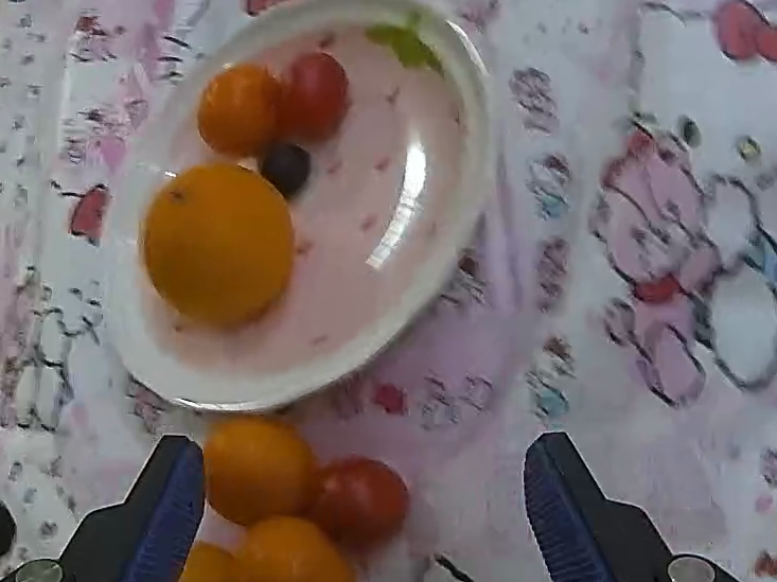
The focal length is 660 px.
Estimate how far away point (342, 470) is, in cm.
20.7
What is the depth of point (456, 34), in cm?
23.7
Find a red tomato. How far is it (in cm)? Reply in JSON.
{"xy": [364, 496], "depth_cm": 19.9}
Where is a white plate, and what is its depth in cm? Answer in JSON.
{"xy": [387, 210], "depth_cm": 25.6}
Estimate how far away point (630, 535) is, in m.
0.083
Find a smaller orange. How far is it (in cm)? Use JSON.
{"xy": [293, 578], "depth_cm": 18.4}
